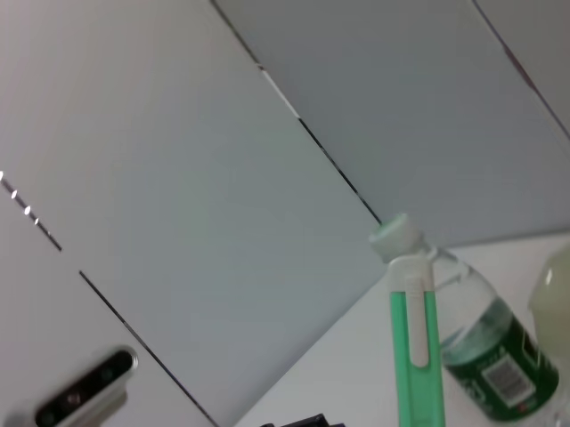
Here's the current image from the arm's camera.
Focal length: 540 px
The distance from the camera to the spot at (321, 153) is 877 mm.
The direct distance between the spot at (231, 343) and the spot at (463, 173) works out to 417 mm.
The distance from the camera to the spot at (231, 343) exceeds that to the spot at (463, 173) by 153 mm.
Measured point to point, the spot at (292, 161) and the spot at (140, 141) are 235 mm apart.
The estimated depth of the spot at (20, 13) from the camera is 769 mm.
